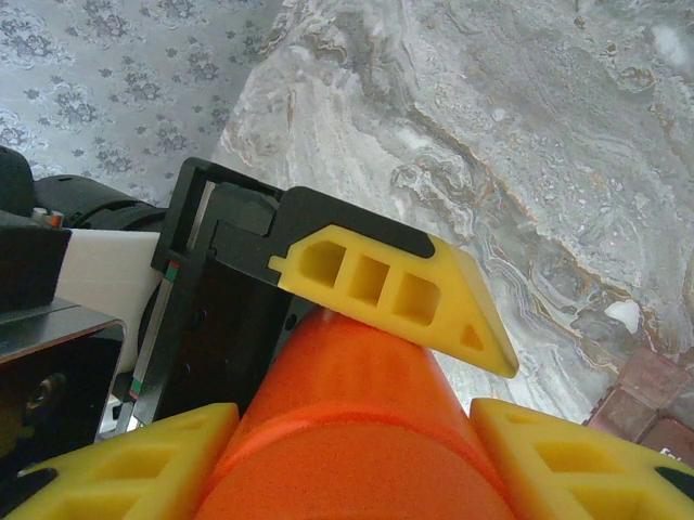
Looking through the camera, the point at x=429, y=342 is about 10.0 cm away.
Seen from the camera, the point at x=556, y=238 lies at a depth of 31.1 cm.
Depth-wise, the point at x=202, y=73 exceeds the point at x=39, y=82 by 10.5 cm.
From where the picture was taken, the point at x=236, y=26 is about 59.3 cm away.
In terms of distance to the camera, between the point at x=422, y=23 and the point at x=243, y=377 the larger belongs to the point at x=422, y=23.
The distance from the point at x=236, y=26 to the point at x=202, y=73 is 8.1 cm.
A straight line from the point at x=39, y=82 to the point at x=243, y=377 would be 54.5 cm long.
